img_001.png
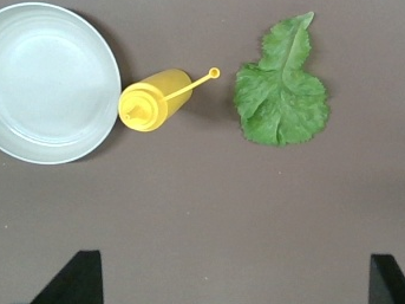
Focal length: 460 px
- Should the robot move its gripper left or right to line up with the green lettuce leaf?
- Right
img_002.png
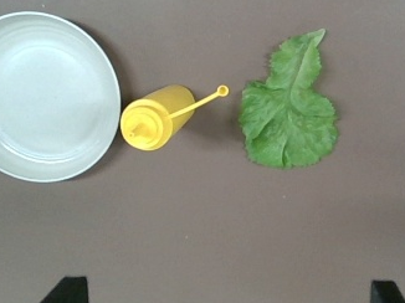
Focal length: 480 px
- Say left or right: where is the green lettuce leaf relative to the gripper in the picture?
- Right
